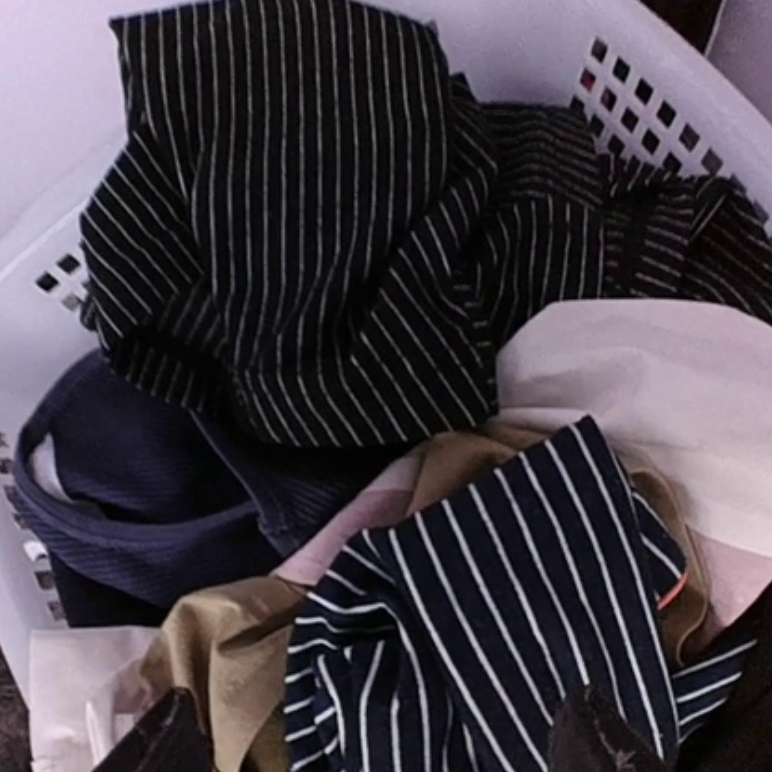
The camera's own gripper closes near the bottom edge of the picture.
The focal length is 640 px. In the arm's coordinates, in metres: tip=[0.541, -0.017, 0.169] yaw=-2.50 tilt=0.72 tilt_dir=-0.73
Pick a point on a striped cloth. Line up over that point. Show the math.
Striped cloth: pixel (452, 625)
Going straight down, the gripper lands at: (402, 715)
Offset right in the image ≈ 0.011 m
Offset up in the image ≈ 0.018 m
Image right, in the arm's axes = (cos(yaw), sin(yaw)) = (cos(-2.50), sin(-2.50)) = (-0.801, -0.598)
Image up, in the arm's axes = (-sin(yaw), cos(yaw)) = (0.598, -0.801)
Move = offset right · image right + offset up · image up = 0.011 · (-0.801, -0.598) + 0.018 · (0.598, -0.801) = (0.002, -0.021) m
Goal = tip + move = (0.541, -0.017) + (0.002, -0.021) = (0.543, -0.038) m
Distance to move = √(0.002² + (-0.021)²) = 0.021 m
Lined up before moving (within 0.02 m)? 0.021 ≥ 0.02, so no
